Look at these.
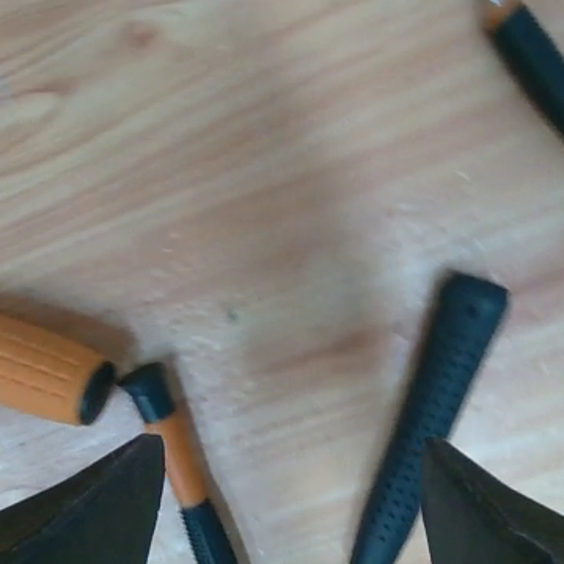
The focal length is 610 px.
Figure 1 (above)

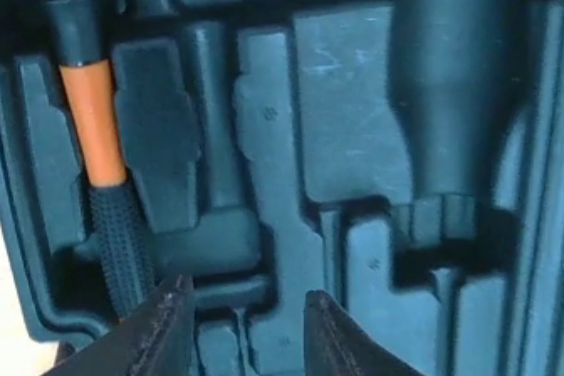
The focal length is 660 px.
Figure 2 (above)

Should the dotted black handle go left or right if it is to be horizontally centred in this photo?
right
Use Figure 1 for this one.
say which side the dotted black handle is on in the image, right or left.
right
